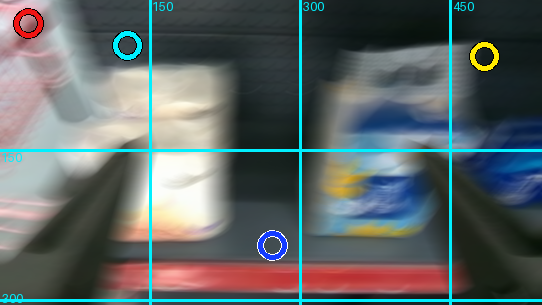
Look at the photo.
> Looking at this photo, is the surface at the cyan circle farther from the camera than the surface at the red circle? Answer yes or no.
Yes
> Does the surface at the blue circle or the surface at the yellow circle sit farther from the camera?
The surface at the yellow circle
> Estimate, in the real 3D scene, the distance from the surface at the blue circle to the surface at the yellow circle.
Approx. 44.1 centimetres
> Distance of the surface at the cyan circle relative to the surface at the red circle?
Approx. 13.3 centimetres
